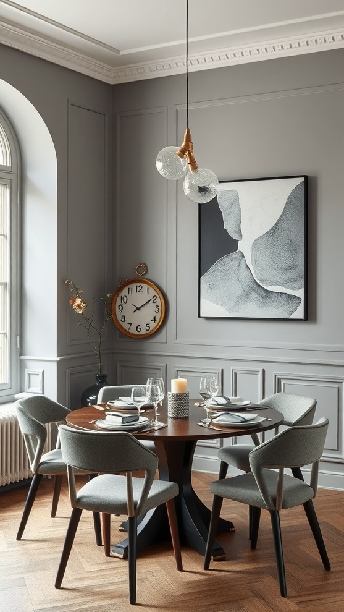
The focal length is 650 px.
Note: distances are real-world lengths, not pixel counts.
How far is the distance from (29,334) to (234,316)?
5.35 ft

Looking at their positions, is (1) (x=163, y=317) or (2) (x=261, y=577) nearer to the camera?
(2) (x=261, y=577)

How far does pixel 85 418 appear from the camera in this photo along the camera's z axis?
11.5ft

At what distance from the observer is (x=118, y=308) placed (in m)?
5.56

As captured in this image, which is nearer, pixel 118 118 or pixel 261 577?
pixel 261 577

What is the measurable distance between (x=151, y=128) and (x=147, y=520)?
3.24 metres

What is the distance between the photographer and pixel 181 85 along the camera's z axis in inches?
209

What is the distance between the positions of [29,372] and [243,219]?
208 centimetres

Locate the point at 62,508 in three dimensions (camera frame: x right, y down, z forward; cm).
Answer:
(-74, 137, 436)

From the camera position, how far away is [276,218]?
193 inches

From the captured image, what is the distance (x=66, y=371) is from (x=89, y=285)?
2.51 feet

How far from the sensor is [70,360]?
5151 millimetres

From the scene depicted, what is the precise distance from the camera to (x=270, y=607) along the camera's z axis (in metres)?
3.00

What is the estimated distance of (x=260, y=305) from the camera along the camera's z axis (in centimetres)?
497

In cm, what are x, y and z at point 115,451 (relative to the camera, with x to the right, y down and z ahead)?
(-26, 67, 299)

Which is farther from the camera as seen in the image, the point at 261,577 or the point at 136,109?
the point at 136,109

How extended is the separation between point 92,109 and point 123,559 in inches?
140

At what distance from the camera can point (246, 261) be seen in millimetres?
5018

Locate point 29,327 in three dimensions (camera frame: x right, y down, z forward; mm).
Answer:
(-1132, 170, 5146)

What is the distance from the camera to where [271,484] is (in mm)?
3311

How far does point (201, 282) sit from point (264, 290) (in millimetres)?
547
